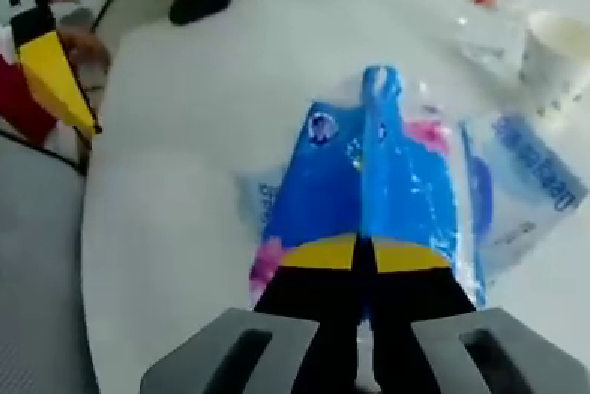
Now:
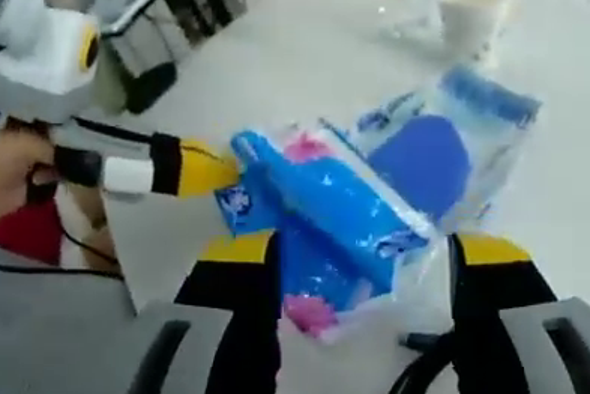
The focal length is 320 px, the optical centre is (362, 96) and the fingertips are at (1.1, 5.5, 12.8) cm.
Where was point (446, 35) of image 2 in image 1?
[521, 75]
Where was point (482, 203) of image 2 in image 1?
[485, 277]
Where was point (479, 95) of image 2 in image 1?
[530, 155]
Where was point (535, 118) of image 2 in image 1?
[577, 205]
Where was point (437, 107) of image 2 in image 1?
[483, 149]
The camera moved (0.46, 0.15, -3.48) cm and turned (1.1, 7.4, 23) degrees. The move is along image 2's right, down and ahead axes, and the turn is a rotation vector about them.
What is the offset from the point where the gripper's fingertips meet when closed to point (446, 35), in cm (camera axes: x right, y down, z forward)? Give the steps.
Same point in image 1: (521, 75)
Lens distortion: too large to triangulate
Estimated depth ≈ 28.4 cm
Right of the camera ≈ 7.8 cm
Down from the camera ≈ -5.6 cm
Offset = (right, down, depth) - fingertips = (7.8, -5.6, 28.4) - (1.1, 5.5, 12.8) = (6.7, -11.1, 15.6) cm
Between the fingers? no
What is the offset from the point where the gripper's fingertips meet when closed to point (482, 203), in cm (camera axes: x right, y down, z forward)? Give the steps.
Same point in image 1: (485, 277)
Lens distortion: too large to triangulate
Estimated depth ≈ 19.8 cm
Right of the camera ≈ 8.2 cm
Down from the camera ≈ 7.3 cm
Offset = (right, down, depth) - fingertips = (8.2, 7.3, 19.8) - (1.1, 5.5, 12.8) = (7.1, 1.8, 7.0) cm
Between the fingers? no
